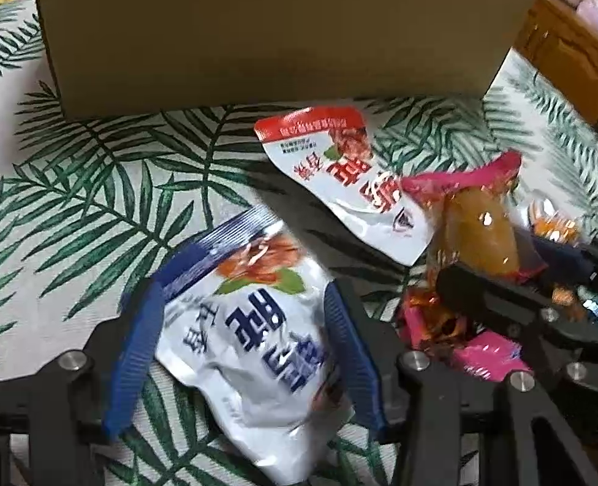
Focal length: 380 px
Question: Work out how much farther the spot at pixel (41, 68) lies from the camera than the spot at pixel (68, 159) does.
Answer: About 0.032 m.

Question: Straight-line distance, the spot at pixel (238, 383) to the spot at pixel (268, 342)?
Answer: ~0.016 m

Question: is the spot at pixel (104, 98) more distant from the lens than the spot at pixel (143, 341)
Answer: yes

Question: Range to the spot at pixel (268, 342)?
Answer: I'd estimate 0.116 m.

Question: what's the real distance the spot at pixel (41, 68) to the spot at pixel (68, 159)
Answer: Best guess: 0.099 m.

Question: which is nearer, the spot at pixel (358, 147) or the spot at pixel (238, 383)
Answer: It looks like the spot at pixel (238, 383) is nearer.

